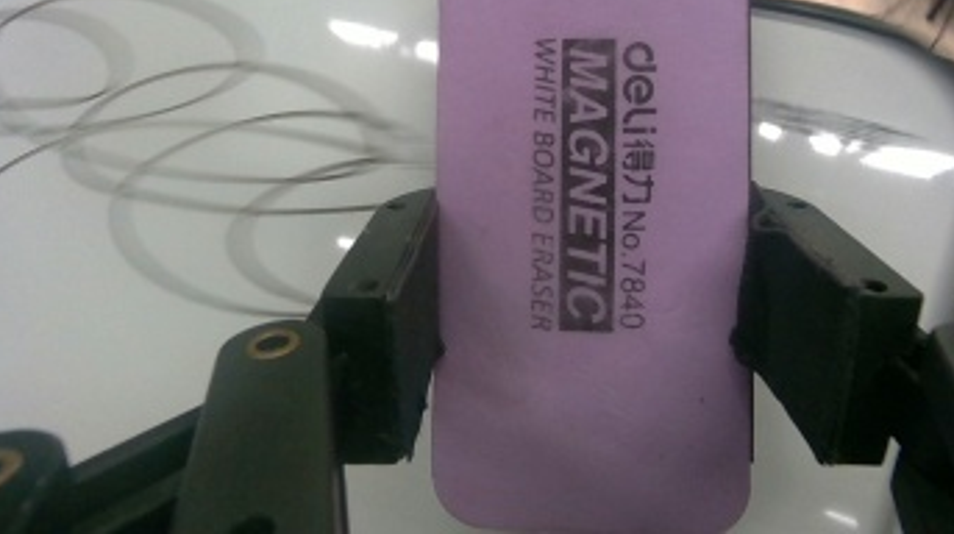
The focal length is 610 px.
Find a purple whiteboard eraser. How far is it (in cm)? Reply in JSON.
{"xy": [591, 382], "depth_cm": 9.4}
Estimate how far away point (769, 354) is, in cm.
8.6
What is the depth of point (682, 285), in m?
0.092
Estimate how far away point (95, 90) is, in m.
0.156
